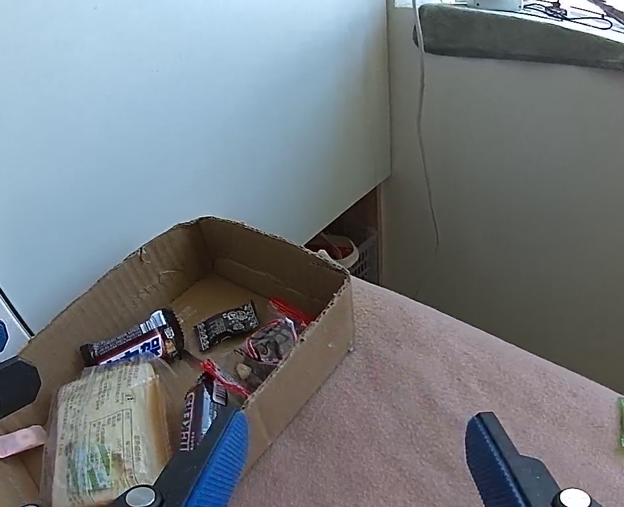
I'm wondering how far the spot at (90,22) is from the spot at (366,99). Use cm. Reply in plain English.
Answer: Going straight from the spot at (366,99) to the spot at (90,22) covers 43.9 cm.
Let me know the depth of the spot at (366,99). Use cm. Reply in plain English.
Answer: The z-distance from the camera to the spot at (366,99) is 61.2 cm.
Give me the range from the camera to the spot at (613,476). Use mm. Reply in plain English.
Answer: Looking through the camera, the spot at (613,476) is about 170 mm away.
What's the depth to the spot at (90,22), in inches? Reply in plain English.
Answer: The spot at (90,22) is at a depth of 10.5 in.
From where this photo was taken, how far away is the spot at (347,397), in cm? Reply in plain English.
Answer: The spot at (347,397) lies at roughly 25.2 cm from the camera.
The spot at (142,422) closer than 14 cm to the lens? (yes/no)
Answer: No.
